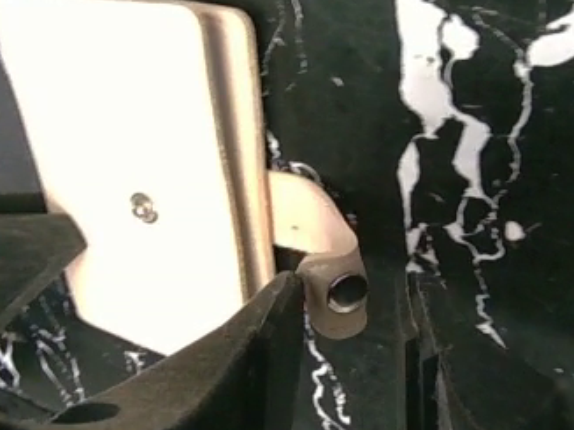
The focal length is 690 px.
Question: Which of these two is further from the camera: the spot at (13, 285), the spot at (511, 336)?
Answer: The spot at (13, 285).

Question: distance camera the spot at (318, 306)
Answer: 151 mm.

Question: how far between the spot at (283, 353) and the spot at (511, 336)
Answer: 64 mm.

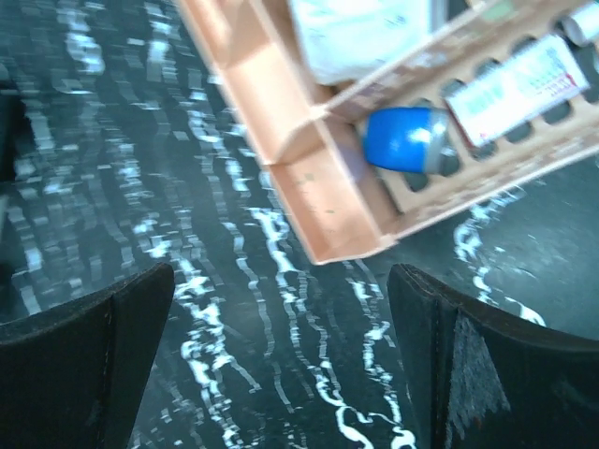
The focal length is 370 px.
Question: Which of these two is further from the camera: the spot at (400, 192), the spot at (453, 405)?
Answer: The spot at (400, 192).

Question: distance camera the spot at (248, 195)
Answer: 325 mm.

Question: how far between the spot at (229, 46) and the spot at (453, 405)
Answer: 248 mm.

